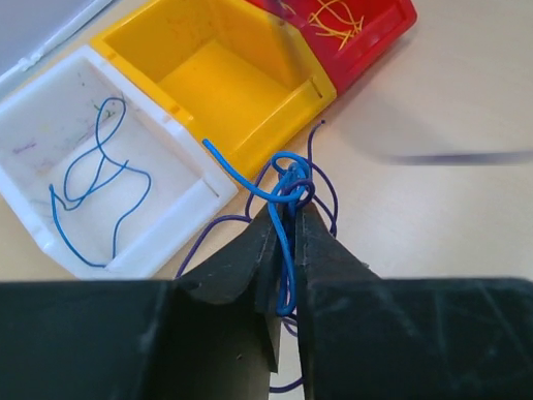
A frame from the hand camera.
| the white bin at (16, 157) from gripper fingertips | 12.0 inches. |
